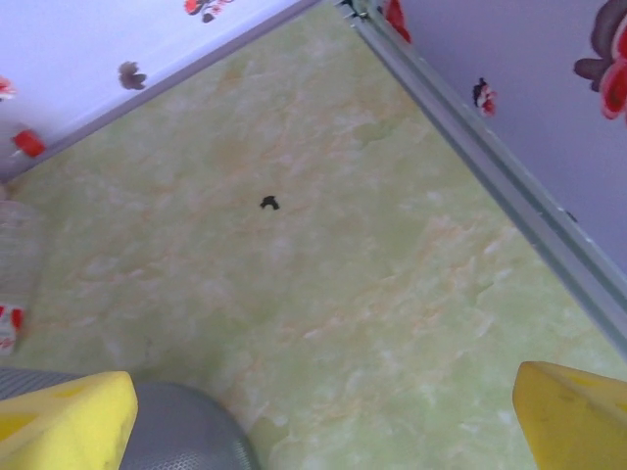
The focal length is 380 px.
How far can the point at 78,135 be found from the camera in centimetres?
49.4

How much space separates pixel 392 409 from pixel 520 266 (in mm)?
165

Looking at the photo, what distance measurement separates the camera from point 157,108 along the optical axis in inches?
18.99

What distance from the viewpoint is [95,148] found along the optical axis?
480 mm

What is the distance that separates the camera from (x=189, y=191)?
42.7 cm

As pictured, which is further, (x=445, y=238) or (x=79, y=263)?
(x=79, y=263)

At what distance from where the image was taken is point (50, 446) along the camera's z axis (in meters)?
0.07

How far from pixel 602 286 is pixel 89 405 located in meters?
0.39

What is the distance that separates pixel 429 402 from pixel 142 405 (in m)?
0.22

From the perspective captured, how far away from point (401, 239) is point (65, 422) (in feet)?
1.04

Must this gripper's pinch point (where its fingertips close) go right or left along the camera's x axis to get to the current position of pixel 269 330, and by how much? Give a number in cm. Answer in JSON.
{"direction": "left", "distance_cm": 4.5}

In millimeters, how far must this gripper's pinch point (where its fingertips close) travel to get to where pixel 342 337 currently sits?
254

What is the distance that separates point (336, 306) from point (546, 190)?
0.798 feet

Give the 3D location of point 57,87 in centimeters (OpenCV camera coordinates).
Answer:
(-30.8, -17.6, 44.9)

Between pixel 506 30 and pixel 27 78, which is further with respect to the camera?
pixel 27 78

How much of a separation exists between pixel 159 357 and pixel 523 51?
43.3cm

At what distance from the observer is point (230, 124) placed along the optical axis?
449mm

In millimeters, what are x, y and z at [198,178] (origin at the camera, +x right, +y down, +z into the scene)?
(-133, -64, 431)

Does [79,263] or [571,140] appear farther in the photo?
[79,263]

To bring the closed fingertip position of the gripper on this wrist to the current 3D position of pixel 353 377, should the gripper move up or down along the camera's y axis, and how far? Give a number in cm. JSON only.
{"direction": "down", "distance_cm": 8.5}

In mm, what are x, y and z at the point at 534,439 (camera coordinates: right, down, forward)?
(50, 46, 86)

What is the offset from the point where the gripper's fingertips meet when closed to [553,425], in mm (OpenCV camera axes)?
(48, 3, -14)

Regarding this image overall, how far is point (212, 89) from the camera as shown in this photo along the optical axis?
1.554ft

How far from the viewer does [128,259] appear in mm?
413

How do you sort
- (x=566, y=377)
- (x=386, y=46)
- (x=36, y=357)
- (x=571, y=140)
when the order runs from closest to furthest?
(x=566, y=377)
(x=571, y=140)
(x=36, y=357)
(x=386, y=46)

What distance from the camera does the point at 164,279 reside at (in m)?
0.40

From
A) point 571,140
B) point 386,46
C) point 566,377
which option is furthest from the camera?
point 386,46
